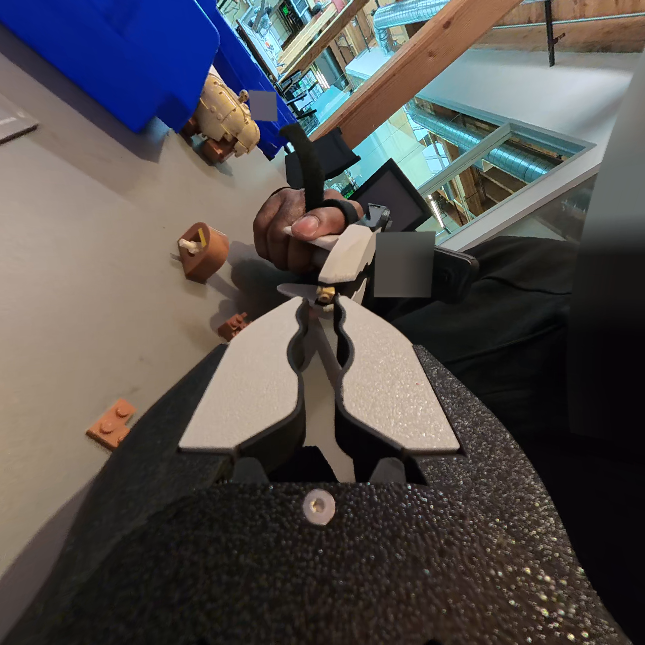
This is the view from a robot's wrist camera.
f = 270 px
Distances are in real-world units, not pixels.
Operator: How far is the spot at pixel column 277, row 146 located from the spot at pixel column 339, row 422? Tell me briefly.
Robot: ~923 mm
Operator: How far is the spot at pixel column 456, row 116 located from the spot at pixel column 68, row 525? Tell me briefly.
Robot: ~5000 mm
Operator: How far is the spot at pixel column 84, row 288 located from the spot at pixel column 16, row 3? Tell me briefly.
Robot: ~192 mm
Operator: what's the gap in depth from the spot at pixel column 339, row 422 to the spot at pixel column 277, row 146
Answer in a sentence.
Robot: The spot at pixel column 277, row 146 is 730 mm farther back.
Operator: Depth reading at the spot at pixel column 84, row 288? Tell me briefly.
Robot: Depth: 128 mm.
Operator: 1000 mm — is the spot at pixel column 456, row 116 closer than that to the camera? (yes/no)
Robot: No
